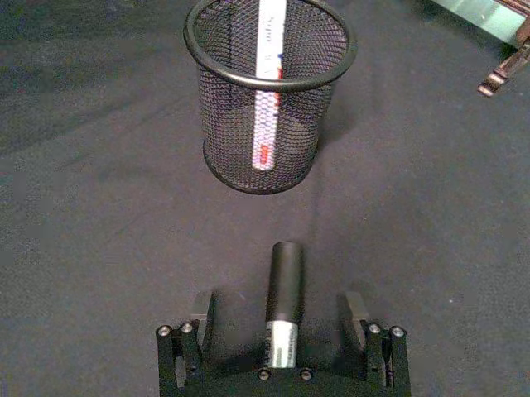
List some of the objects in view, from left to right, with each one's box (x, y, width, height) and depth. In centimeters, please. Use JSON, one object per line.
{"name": "black mesh pen holder", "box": [184, 0, 173, 194], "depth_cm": 18.0}
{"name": "white marker", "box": [253, 0, 34, 170], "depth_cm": 17.8}
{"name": "black marker", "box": [265, 242, 38, 126], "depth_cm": 17.3}
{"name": "brown metallic stand", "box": [478, 0, 52, 97], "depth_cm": 29.5}

